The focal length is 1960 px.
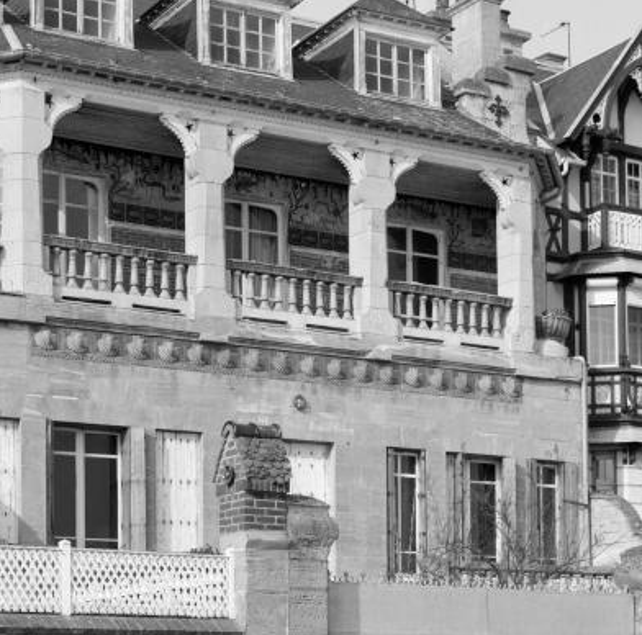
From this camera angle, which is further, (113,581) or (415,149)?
(415,149)

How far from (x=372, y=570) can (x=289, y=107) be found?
265 inches

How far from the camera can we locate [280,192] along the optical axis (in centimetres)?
3060

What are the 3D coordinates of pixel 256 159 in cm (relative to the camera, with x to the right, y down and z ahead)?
(-98, -240, 2982)

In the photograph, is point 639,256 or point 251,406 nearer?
point 251,406

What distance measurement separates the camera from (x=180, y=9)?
29814 mm

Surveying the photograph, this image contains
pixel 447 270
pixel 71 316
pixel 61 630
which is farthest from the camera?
pixel 447 270

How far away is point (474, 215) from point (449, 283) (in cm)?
132

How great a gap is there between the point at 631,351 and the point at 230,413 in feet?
29.2

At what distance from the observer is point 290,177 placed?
3067 centimetres

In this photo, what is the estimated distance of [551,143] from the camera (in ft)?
109

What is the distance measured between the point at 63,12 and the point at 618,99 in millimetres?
10694

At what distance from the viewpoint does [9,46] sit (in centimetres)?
2641

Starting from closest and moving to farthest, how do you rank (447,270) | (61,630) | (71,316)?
(61,630) < (71,316) < (447,270)

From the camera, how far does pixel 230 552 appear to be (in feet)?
64.3

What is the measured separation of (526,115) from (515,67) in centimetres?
132

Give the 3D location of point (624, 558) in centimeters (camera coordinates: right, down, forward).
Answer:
(351, 279, 2266)

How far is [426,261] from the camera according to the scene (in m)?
31.9

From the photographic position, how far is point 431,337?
2931cm

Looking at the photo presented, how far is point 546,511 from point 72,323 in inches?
323

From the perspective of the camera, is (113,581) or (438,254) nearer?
(113,581)

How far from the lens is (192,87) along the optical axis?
2736 cm

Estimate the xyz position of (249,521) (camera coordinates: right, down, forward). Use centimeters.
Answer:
(-71, 202, 1938)
